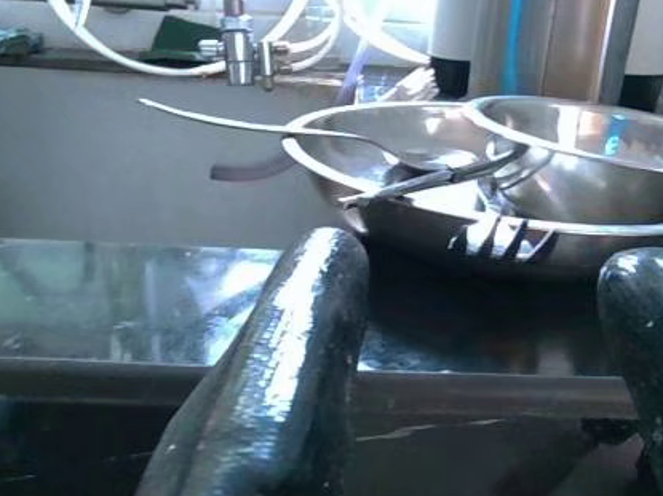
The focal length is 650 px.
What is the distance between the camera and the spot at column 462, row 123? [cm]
35.4 centimeters.
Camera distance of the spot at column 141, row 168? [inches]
26.0 inches.
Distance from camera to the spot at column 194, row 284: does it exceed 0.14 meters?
Yes.
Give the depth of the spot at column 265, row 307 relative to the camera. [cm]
7.6 centimeters.
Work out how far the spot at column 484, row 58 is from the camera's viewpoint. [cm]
44.0 centimeters.
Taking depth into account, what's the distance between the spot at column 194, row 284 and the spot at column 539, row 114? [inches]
7.6 inches.
